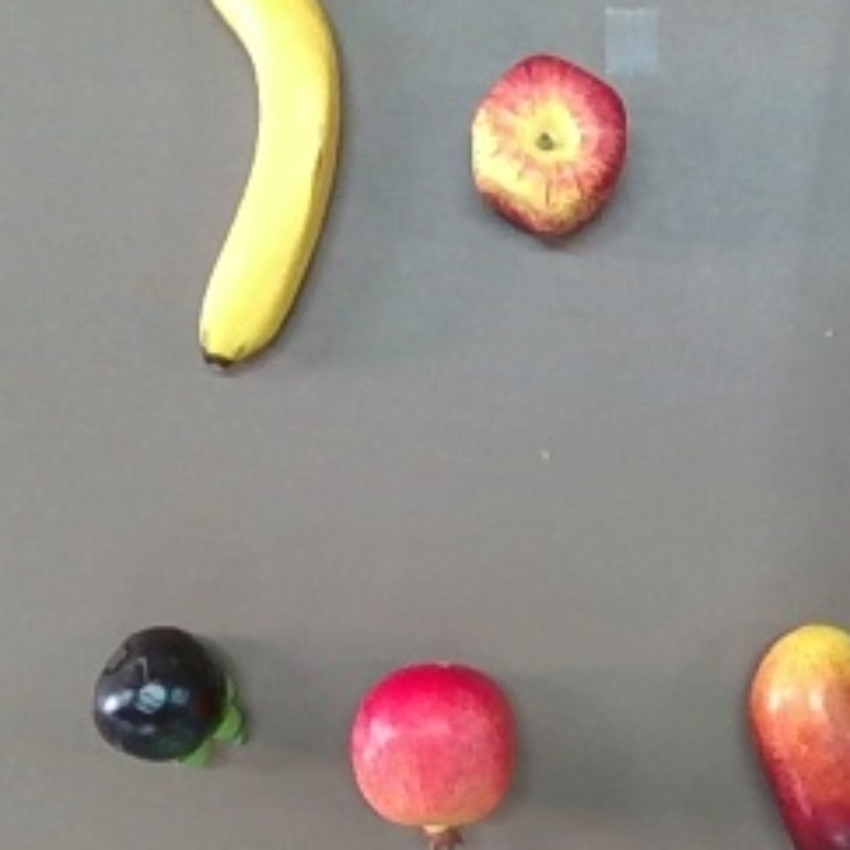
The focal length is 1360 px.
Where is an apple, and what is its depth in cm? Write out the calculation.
Position in the image: (554, 124)
Opposite edges: (511, 219), (584, 72)
Size in the image = sqrt((584 - 511)**2 + (219 - 72)**2) = 164 px
Physical size ~ 6.8 cm
Distance from the camera = focal length * physical size / size in the image = 1360 * 6.8 / 164 = 56.4 cm
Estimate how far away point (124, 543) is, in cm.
66.0
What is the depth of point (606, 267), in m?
0.64
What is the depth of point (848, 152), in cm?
62.7
